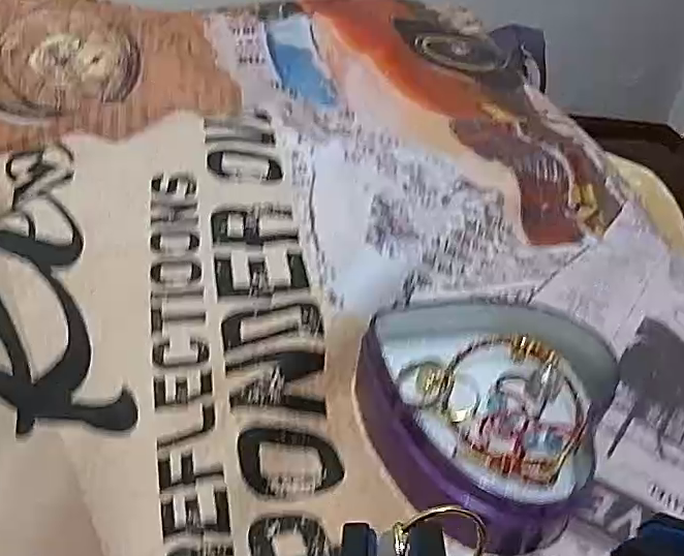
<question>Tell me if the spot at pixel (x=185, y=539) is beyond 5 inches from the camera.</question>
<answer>yes</answer>
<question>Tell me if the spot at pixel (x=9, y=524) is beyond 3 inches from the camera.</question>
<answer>yes</answer>
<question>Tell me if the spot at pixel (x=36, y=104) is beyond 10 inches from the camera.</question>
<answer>yes</answer>
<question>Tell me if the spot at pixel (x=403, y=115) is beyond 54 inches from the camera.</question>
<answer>no</answer>
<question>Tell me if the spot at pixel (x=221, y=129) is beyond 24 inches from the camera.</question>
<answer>no</answer>
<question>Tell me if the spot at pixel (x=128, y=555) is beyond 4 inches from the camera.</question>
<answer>yes</answer>
